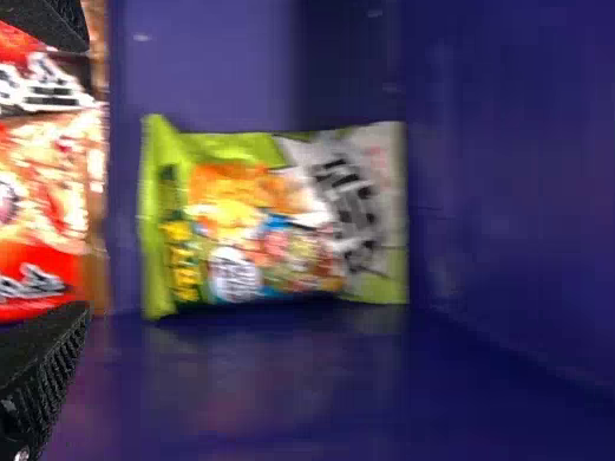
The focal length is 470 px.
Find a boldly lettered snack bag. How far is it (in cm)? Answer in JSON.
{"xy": [252, 218], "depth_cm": 37.7}
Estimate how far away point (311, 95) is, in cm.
44.3
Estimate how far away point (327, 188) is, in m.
0.40
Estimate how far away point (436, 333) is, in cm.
34.4
